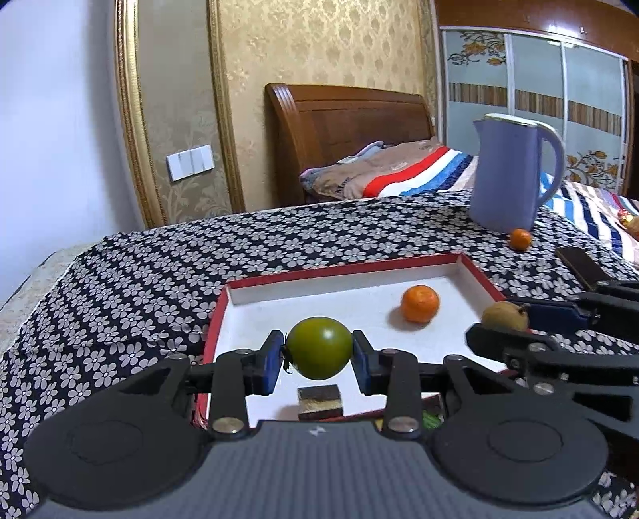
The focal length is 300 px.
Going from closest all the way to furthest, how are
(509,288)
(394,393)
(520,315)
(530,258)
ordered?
(394,393), (520,315), (509,288), (530,258)

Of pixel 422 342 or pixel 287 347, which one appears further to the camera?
pixel 422 342

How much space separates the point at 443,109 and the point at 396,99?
4.552 feet

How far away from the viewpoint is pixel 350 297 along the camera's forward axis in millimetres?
369

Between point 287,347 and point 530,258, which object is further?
point 530,258

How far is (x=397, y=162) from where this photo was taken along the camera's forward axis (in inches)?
55.62

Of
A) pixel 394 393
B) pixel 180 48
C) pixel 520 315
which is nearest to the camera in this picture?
pixel 394 393

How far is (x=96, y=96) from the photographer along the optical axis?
0.649 meters

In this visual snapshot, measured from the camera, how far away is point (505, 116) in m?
0.434

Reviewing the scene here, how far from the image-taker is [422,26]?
200.2 centimetres

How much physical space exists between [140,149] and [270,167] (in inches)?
24.34

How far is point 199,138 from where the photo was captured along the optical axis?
92.9cm

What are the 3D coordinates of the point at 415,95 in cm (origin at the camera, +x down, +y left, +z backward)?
(-145.8, -84.5, -215.1)

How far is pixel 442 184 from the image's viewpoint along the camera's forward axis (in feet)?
4.662

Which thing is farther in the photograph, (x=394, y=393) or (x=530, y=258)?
(x=530, y=258)

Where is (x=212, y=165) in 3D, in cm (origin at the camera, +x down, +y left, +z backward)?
(-36.5, 37.8, -100.2)

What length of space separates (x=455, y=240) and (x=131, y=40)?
104.8cm

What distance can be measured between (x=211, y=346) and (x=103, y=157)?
87.8cm

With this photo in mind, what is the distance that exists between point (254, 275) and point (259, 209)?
2.967 ft

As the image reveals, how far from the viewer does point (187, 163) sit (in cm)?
91.9

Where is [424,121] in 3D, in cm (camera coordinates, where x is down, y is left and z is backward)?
(-124.8, -93.2, -224.1)

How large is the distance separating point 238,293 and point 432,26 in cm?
326.7

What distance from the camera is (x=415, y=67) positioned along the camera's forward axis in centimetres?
212.3
